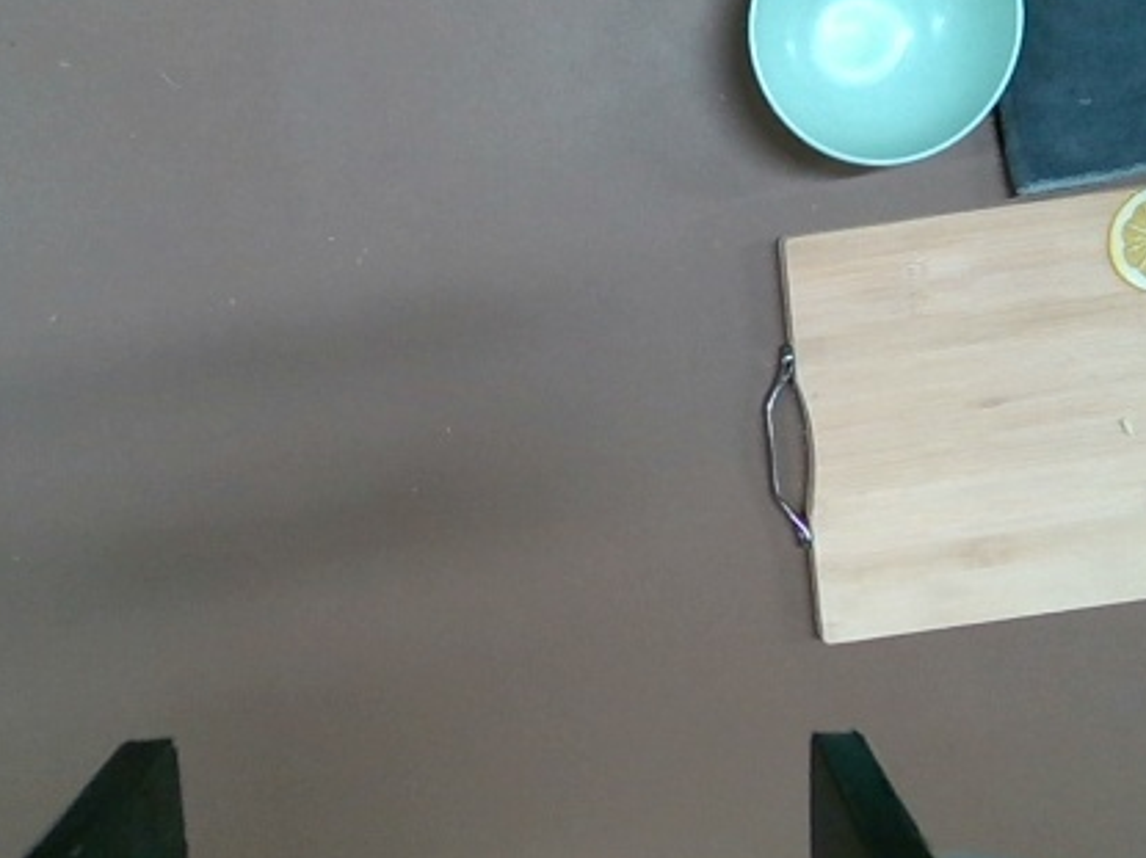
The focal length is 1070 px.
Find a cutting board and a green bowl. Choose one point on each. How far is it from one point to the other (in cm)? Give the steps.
Cutting board: at (1020, 415), depth ≈ 58.7 cm
Green bowl: at (885, 15), depth ≈ 54.9 cm
Gap across the image ≈ 22.5 cm
Depth gap = 58.7 − 54.9 = 3.8 cm
Total distance = √(gap across the image² + depth gap²) = √(22.5² + 3.8²) = 22.8 cm
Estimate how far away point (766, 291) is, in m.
0.584
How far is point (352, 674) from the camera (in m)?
0.619
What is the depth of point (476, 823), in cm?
63.7
